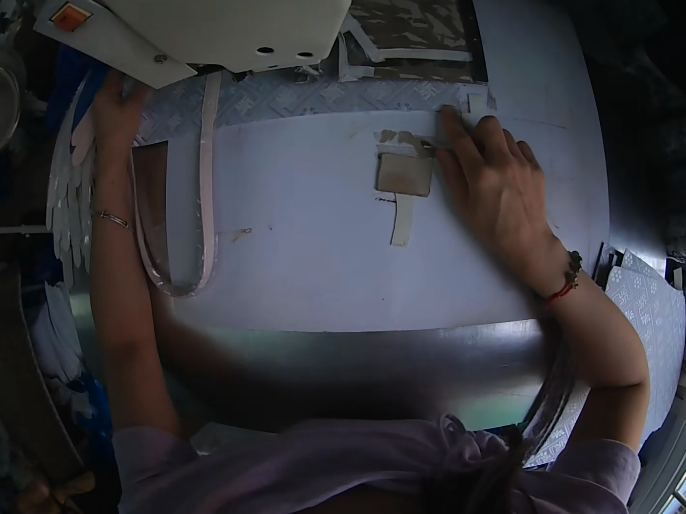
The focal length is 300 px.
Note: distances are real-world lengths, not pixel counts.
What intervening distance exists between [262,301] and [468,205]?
0.22 meters

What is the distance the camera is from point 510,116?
0.819 feet

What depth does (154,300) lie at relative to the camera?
315 mm

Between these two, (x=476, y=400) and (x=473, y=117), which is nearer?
(x=473, y=117)

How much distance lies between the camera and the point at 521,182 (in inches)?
8.33

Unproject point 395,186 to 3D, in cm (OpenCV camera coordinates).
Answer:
(4.8, -6.5, 26.8)

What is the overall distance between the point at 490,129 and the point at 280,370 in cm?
31.3

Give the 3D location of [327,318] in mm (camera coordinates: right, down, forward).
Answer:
(-16, 61, 293)

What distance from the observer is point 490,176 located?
0.22 meters

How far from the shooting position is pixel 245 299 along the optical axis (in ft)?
0.99

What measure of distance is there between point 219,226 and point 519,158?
294 mm

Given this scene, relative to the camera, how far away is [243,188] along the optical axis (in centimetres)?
28.5

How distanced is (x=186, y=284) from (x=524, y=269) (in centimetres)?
33.4

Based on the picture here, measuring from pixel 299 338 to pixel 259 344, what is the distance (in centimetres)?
4.6

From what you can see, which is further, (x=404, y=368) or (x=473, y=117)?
(x=404, y=368)

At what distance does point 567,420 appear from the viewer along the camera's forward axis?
0.842 feet

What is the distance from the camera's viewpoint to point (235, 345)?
0.31m

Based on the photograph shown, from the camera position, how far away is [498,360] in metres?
0.28

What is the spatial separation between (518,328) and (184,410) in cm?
41.0

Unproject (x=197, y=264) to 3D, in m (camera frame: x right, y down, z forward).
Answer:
(-0.150, 0.008, 0.283)
